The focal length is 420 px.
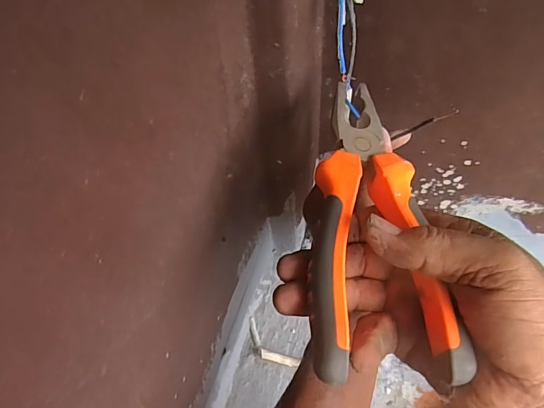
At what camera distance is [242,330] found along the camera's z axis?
45.0cm

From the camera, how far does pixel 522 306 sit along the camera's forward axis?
0.19 m

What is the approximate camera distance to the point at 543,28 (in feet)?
0.89

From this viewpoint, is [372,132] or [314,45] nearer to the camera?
[372,132]

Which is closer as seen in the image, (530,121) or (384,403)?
(530,121)

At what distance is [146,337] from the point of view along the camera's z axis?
0.804 ft

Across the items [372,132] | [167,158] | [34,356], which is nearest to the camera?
[34,356]

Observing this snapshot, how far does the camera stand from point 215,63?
24.2cm

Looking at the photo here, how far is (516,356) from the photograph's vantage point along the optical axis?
0.624 feet

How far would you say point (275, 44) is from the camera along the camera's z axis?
0.908 ft

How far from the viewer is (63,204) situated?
0.504ft

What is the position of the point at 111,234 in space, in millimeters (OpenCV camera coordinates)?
(-72, 13, 186)

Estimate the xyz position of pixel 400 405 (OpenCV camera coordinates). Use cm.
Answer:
(15.3, 24.0, 49.8)

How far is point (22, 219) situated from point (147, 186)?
7.3cm

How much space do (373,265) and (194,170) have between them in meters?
0.12

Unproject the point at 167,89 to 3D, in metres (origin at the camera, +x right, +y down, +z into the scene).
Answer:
(-0.051, -0.055, 0.202)

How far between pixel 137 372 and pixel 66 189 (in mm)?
138

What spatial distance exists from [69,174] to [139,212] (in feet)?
0.18

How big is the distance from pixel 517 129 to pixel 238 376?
14.03 inches

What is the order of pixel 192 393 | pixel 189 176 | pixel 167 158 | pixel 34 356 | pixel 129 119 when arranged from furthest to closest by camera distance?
pixel 192 393, pixel 189 176, pixel 167 158, pixel 129 119, pixel 34 356

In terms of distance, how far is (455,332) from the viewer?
0.682ft

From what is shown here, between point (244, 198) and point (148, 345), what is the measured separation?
0.15 metres

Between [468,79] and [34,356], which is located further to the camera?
[468,79]
